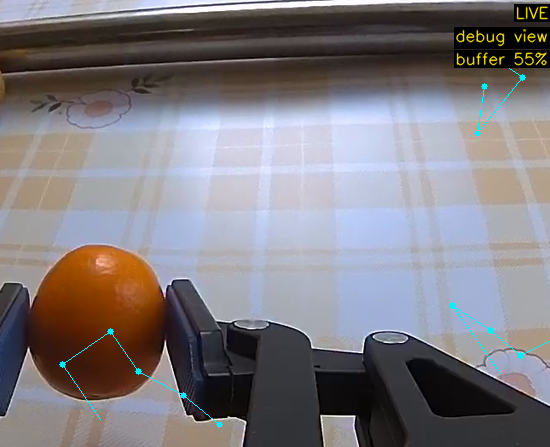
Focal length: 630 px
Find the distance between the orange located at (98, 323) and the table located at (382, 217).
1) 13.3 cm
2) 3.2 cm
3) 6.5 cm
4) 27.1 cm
1
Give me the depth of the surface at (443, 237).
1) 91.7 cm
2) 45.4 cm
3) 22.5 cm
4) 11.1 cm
3
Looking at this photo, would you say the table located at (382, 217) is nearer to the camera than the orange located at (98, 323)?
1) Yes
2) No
2
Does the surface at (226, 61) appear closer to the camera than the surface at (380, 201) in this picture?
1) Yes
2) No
2
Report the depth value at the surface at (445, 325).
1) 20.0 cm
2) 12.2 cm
1
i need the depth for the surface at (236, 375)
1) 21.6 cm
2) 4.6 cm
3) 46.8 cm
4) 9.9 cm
4
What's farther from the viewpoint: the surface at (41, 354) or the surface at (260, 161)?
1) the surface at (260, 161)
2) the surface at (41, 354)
1
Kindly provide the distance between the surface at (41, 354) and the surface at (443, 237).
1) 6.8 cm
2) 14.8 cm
2
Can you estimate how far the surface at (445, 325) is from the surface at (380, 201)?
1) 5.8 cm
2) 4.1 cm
1
